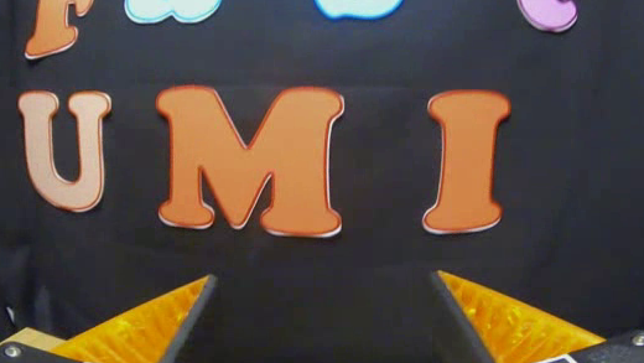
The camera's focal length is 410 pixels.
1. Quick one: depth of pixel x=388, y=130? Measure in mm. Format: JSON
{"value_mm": 666}
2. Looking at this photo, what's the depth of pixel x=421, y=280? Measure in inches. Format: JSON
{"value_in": 27.5}
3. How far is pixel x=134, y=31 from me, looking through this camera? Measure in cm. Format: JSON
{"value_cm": 69.2}
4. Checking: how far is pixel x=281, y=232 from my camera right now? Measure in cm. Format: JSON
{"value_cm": 70.4}
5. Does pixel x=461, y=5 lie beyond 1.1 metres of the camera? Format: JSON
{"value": false}
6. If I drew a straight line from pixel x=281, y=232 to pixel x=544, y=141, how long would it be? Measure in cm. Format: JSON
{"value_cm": 50.3}
